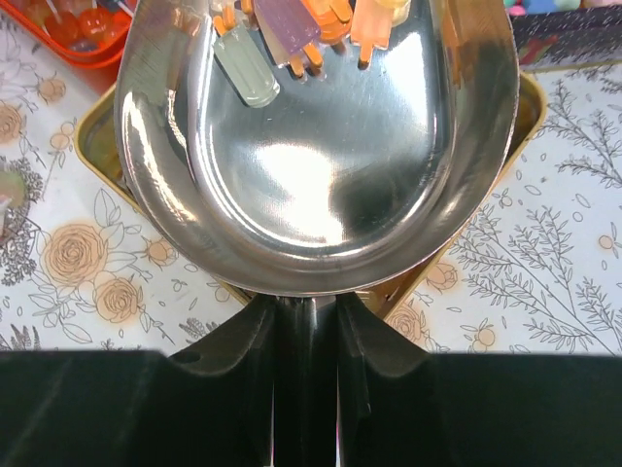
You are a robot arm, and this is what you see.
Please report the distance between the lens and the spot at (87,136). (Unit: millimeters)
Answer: 198 millimeters.
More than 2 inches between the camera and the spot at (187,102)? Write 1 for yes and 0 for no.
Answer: 1
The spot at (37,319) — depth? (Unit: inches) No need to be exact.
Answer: 9 inches.
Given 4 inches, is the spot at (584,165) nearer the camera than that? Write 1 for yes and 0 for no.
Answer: 0
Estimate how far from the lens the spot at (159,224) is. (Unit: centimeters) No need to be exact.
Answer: 11 centimeters.
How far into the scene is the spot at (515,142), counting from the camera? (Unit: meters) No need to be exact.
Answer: 0.20 meters.
